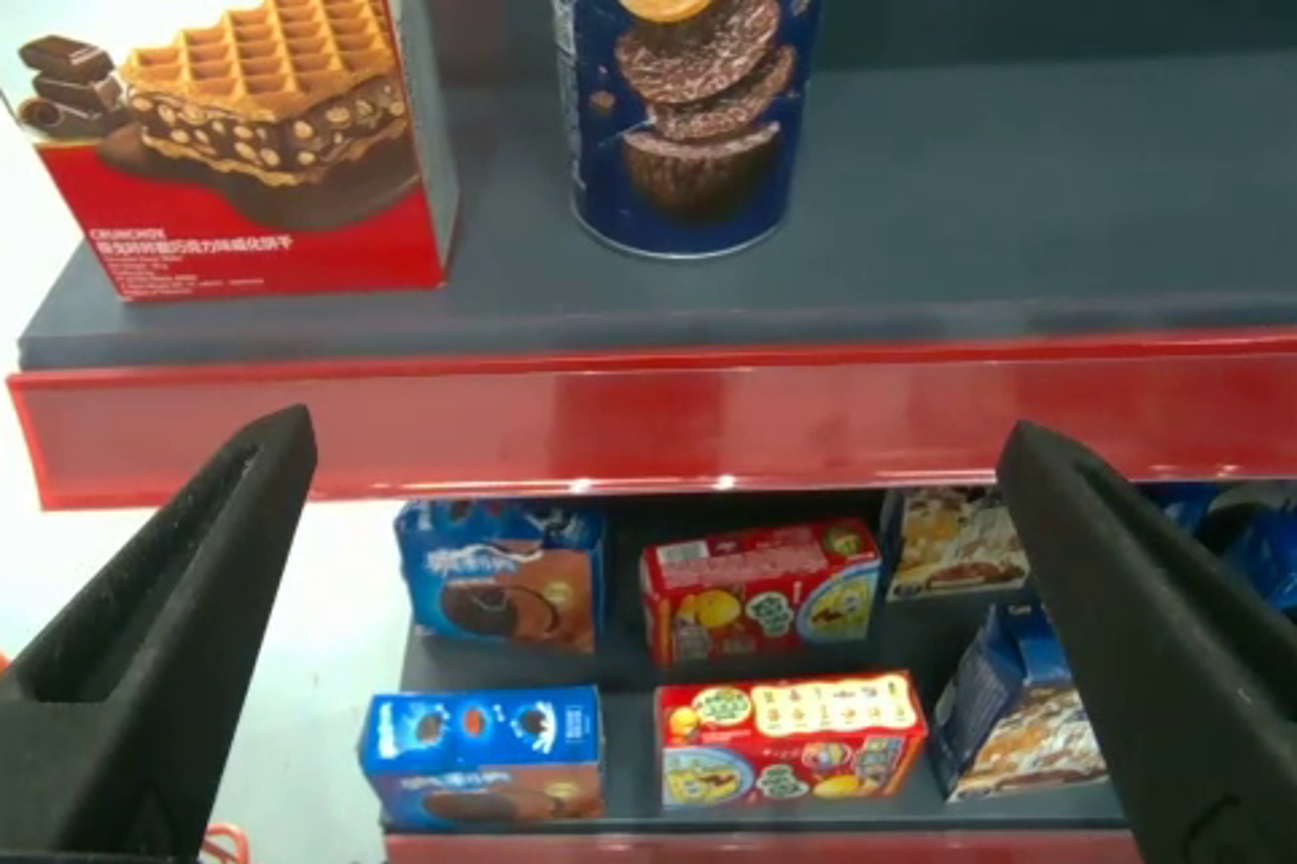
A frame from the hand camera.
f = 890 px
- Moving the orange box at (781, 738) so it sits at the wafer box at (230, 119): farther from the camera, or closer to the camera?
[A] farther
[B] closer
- [B]
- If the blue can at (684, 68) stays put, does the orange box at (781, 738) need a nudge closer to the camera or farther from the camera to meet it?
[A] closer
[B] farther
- [A]
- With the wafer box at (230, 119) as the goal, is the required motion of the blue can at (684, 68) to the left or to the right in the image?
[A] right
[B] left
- [B]
